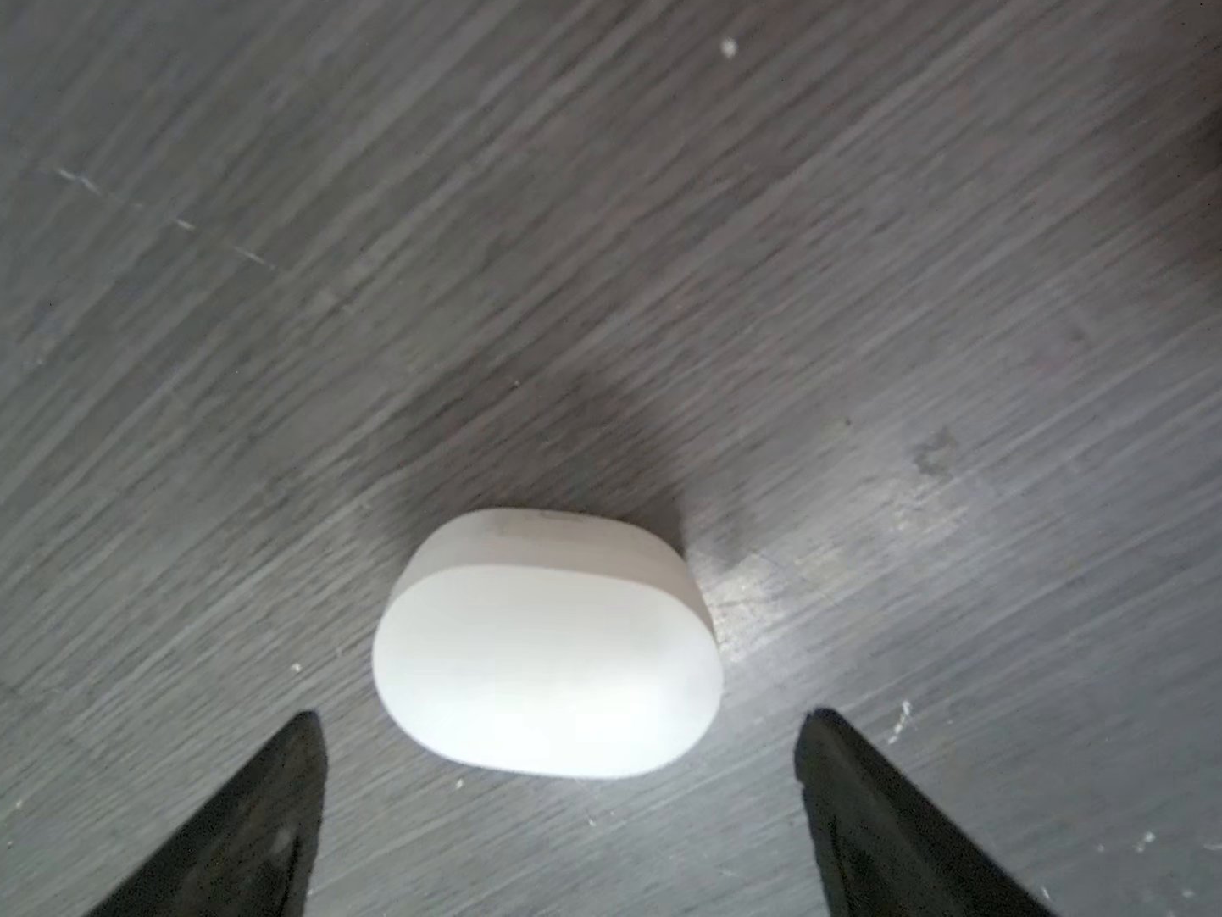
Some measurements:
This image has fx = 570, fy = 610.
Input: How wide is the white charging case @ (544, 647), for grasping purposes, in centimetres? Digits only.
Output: 5.7
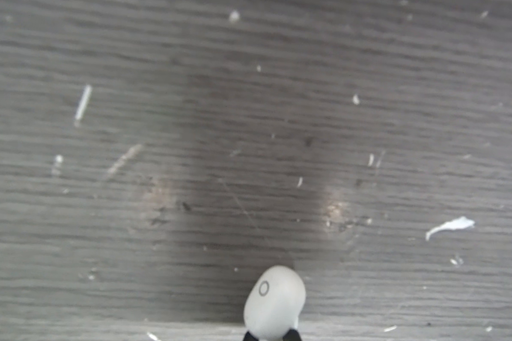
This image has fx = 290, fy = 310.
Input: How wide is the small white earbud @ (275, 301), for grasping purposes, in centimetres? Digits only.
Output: 1.8
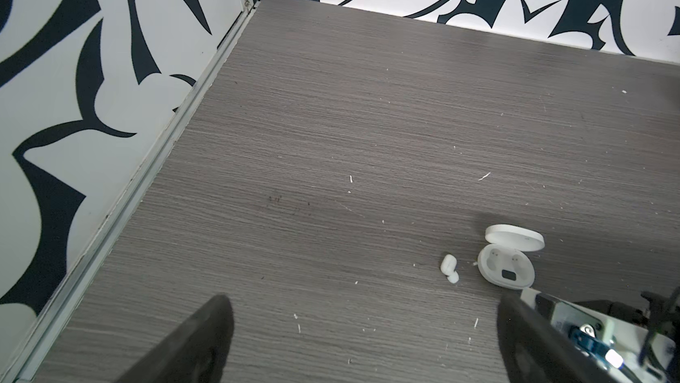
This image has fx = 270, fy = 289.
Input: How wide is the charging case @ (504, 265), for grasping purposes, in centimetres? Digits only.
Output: 5.4
